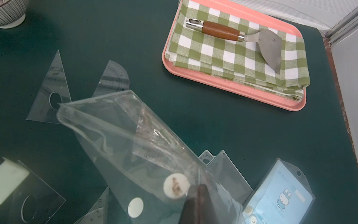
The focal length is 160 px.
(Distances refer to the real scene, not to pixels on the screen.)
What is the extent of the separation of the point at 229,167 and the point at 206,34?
257mm

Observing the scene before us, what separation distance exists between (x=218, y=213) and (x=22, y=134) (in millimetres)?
287

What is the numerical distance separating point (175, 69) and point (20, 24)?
28.0cm

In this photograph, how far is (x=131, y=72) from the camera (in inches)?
12.13

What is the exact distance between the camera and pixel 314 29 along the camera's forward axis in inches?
16.23

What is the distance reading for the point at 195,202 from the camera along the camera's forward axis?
0.264 ft

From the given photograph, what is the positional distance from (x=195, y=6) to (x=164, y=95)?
0.699ft

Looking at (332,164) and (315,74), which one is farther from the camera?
(315,74)

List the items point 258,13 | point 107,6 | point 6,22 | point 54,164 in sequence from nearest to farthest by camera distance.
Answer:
point 54,164
point 6,22
point 107,6
point 258,13

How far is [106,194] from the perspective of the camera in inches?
9.76

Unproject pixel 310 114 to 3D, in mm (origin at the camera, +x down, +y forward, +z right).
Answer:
(5, 328, 288)

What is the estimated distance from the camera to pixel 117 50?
12.49 inches

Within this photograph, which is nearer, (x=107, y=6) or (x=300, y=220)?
(x=300, y=220)

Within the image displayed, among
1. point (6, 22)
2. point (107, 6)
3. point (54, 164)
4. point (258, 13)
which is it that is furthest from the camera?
point (258, 13)

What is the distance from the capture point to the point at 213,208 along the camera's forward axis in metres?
0.077

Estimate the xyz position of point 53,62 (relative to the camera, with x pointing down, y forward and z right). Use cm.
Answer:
(-7.9, 29.6, -21.1)

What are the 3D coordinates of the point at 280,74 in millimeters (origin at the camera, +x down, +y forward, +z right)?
(-78, 334, 225)

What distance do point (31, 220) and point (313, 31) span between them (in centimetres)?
68.1

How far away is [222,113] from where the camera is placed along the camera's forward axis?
0.306 metres

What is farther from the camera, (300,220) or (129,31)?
(129,31)

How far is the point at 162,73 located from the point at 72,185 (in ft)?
0.697

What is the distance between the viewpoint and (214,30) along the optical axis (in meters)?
0.327

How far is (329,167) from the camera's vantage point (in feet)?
0.975
